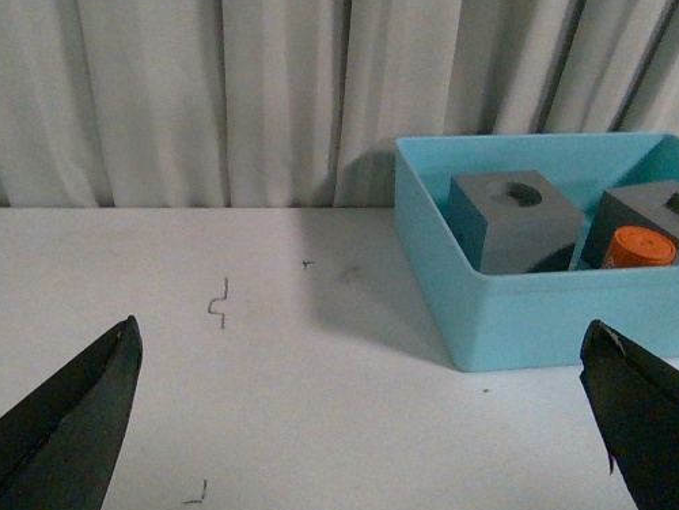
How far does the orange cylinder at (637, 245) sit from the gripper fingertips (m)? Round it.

Around 0.44 m.

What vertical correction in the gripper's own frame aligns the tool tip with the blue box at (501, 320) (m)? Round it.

Down 0.20 m.

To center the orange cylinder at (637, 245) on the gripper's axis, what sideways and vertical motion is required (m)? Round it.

Right 0.27 m and down 0.18 m.

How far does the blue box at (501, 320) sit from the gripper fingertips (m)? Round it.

Around 0.33 m.

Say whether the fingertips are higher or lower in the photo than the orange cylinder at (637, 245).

Lower.

